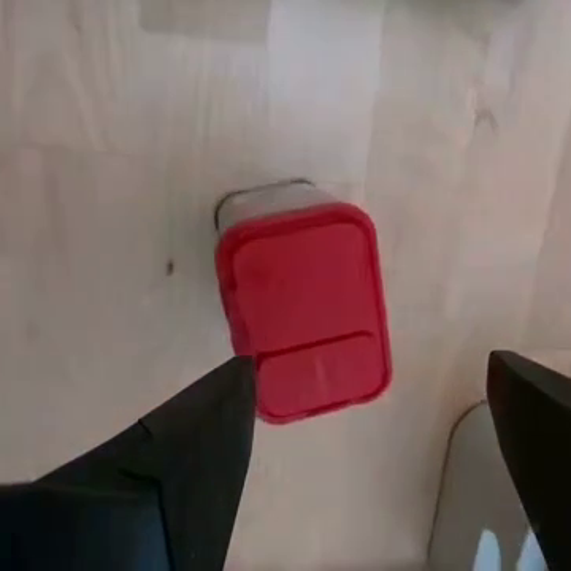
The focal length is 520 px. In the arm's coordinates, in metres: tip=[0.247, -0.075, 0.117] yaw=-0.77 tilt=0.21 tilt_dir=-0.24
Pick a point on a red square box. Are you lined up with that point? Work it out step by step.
Red square box: at (302, 310)
Going straight down, the gripper lands at: (327, 313)
Offset right in the image ≈ -0.008 m
Offset up in the image ≈ 0.002 m
Image right, in the arm's axes = (cos(yaw), sin(yaw)) = (cos(-0.77), sin(-0.77)) = (0.718, -0.696)
Image up, in the arm's axes = (-sin(yaw), cos(yaw)) = (0.696, 0.718)
Move = offset right · image right + offset up · image up = -0.008 · (0.718, -0.696) + 0.002 · (0.696, 0.718) = (-0.004, 0.007) m
New position = tip + move = (0.247, -0.075) + (-0.004, 0.007) = (0.243, -0.068) m
Length of the move = √((-0.004)² + 0.007²) = 0.008 m
Lined up (within 0.02 m)? 0.008 < 0.02, so yes
